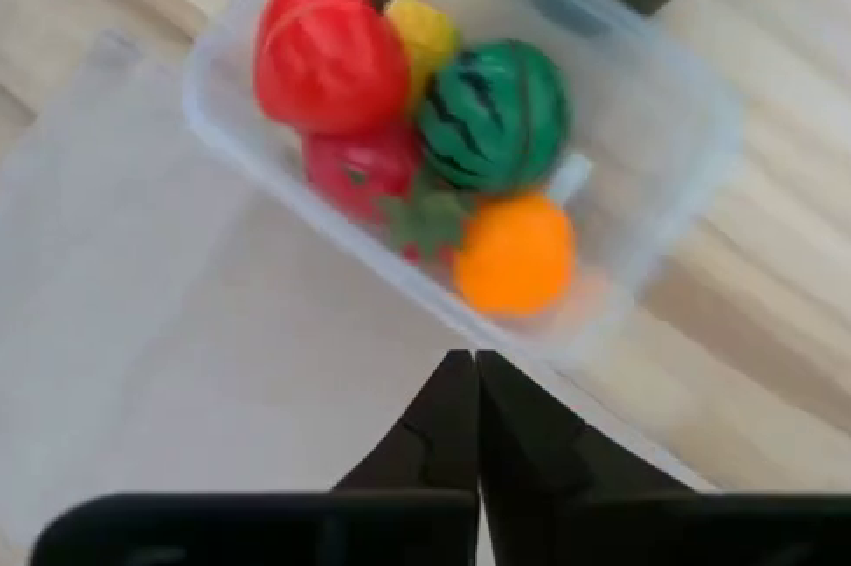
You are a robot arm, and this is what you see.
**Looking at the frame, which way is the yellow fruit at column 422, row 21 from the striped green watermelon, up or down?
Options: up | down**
up

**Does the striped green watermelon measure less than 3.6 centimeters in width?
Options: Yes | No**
No

